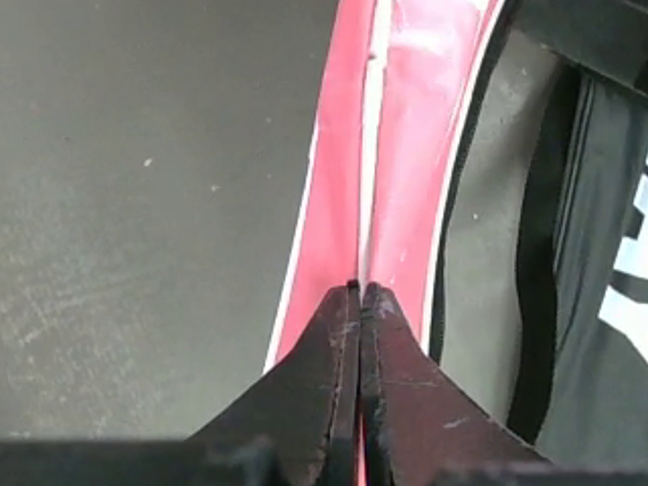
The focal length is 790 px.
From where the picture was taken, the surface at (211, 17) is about 384 mm away.
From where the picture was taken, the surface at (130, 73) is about 387 mm away.
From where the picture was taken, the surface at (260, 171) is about 400 mm away.
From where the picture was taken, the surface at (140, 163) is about 395 mm away.
